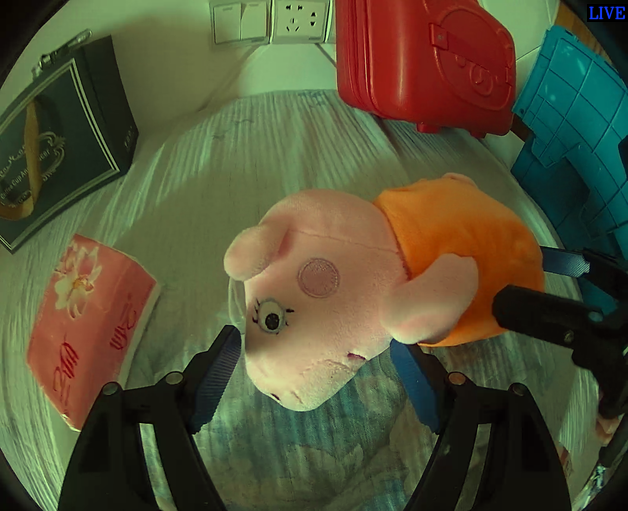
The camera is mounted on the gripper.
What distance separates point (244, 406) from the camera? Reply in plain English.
Roughly 12.5 cm from the viewpoint.
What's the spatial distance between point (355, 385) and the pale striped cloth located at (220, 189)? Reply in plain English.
Best guess: 19.5 cm.
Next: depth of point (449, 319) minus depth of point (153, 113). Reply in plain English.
-15.5 cm.
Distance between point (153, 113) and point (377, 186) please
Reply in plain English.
I get 32.9 cm.
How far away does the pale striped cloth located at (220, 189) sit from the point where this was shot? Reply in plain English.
About 20.2 cm.
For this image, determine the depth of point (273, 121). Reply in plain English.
Its depth is about 26.2 cm.
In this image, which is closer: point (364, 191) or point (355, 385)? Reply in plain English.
Point (355, 385) is closest.
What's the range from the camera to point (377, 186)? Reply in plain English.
Close to 22.1 cm.
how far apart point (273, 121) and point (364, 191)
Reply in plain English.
Approximately 15.5 cm.
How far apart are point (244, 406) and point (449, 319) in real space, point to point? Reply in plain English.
Roughly 12.4 cm.
